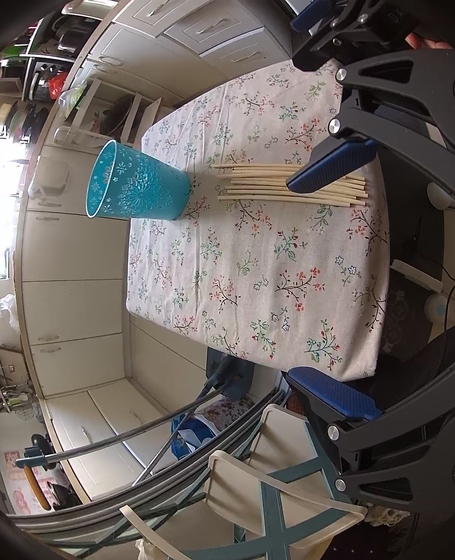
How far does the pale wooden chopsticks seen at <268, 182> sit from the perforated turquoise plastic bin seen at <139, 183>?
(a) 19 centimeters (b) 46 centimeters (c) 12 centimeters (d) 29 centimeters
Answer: a
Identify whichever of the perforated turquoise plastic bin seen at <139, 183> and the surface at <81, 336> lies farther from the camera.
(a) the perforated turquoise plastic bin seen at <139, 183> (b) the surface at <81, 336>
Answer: b
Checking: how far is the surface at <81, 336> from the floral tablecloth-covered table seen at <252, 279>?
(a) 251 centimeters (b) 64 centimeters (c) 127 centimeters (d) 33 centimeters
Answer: c
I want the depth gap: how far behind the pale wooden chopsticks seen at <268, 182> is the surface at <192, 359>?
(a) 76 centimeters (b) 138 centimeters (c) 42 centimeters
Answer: a
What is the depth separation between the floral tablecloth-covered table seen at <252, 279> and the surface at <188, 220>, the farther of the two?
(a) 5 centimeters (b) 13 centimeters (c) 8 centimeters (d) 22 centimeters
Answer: c
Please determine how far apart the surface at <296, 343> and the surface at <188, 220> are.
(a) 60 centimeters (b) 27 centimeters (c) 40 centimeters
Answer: b
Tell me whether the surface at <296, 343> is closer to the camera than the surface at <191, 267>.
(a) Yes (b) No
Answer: a
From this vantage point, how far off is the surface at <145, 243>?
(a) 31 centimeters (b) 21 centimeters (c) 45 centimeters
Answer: c
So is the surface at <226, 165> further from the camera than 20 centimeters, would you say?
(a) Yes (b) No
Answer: a
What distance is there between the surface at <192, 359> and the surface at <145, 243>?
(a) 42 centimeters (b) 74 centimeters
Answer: b
